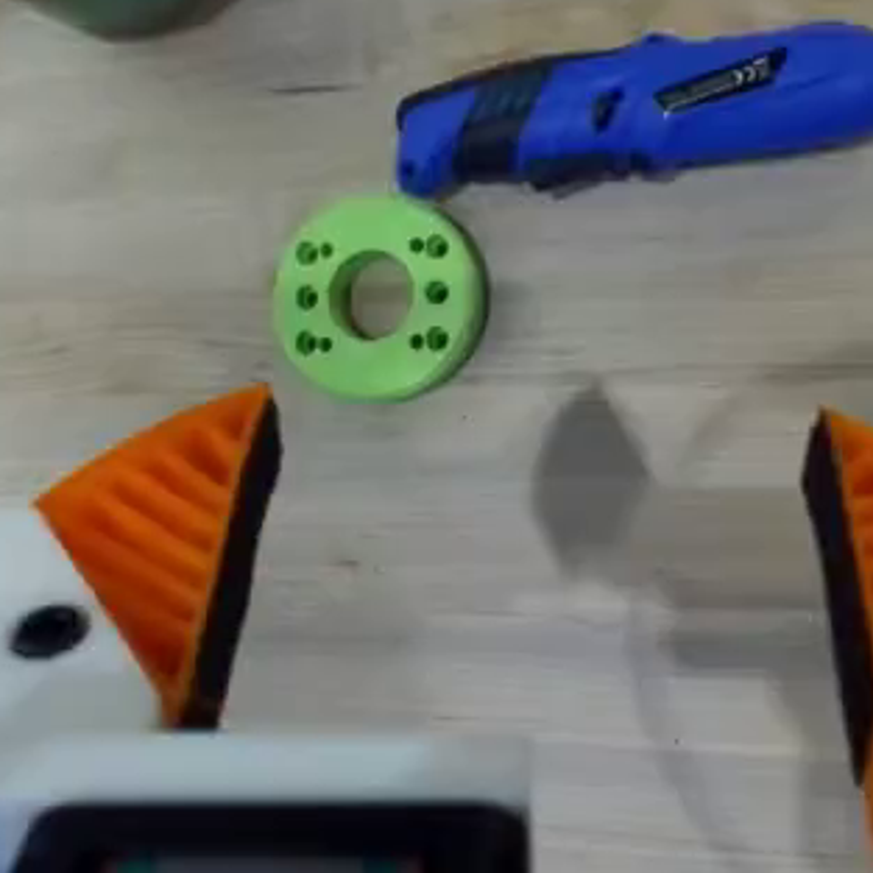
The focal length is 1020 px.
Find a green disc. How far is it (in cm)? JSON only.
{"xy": [389, 369], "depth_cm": 42.0}
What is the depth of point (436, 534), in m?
0.43
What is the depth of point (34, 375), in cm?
47.9
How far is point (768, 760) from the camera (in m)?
0.40
